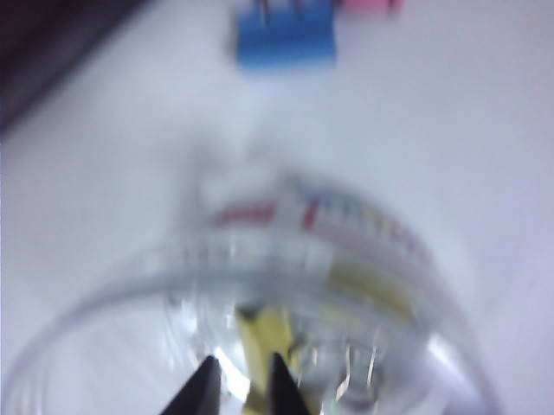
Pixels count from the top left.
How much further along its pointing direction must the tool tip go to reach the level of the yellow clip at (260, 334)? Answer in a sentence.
The yellow clip at (260, 334) lies ahead of the gripper tips, along the gripper axis, by 2.9 cm.
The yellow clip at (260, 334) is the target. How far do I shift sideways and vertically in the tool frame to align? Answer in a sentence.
The sideways and vertical offset from the gripper's axis to the yellow clip at (260, 334) is 0.1 cm to the right and 2.0 cm down.
